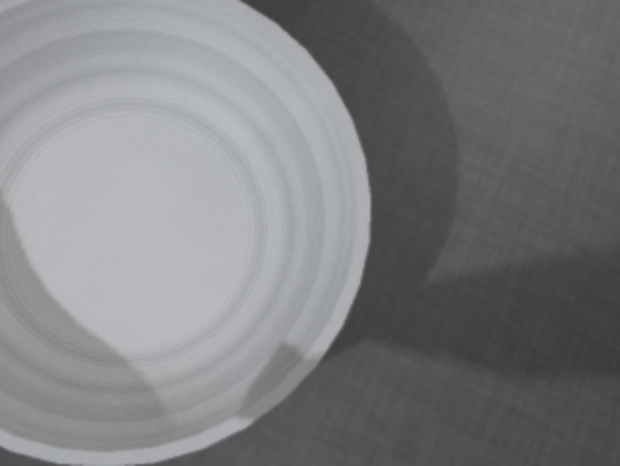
Compute the norm of the vector from the bowl at (x=111, y=219) to the spot at (x=418, y=102). Give it in millimeters. Answer: 91 mm
Range to the bowl at (x=111, y=219) in millimeters? Answer: 167 mm
Distance of the spot at (x=523, y=161) from the lens in millimeters? Answer: 190 mm
For this image, determine the depth of the spot at (x=418, y=102). Give it in millimeters. Answer: 191 mm
How far is the spot at (x=393, y=324) from where the picture was taken in millimeters? Answer: 173 mm
camera to the spot at (x=197, y=459) distance pls
Give it in millimeters. Answer: 157 mm
